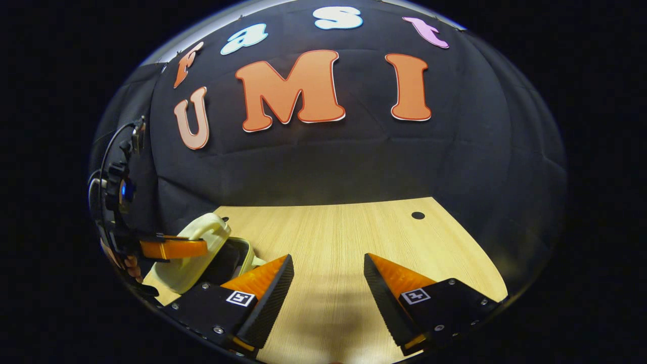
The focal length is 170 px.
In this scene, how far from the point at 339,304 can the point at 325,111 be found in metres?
0.591

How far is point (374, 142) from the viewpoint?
515 millimetres

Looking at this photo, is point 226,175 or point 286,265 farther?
point 226,175

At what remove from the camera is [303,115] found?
469mm

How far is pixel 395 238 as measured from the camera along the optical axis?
46.1 cm

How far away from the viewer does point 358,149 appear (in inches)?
21.02

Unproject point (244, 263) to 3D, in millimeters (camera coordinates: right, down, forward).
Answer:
(-192, 204, 316)

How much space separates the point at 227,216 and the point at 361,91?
0.789 m

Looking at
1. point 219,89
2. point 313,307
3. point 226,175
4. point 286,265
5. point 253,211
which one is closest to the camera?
point 286,265

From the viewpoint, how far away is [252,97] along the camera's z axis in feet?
1.417

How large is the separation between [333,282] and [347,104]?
1.860ft

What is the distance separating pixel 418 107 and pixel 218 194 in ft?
3.125

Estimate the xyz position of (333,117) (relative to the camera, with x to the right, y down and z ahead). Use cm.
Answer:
(2.4, -24.8, 47.0)

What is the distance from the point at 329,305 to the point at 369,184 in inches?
19.23

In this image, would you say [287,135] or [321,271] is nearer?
[321,271]

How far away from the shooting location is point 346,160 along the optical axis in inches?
22.02

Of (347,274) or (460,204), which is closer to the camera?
(347,274)

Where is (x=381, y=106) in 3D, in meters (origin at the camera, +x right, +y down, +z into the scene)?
(0.177, -0.290, 0.440)

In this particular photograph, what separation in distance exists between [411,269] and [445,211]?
14.29 inches

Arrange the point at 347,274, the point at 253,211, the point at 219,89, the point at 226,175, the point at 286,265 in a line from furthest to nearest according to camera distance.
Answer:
the point at 253,211, the point at 226,175, the point at 219,89, the point at 347,274, the point at 286,265

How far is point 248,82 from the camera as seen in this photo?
0.400 metres

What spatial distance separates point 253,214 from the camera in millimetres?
667

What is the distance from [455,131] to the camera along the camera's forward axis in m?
0.448
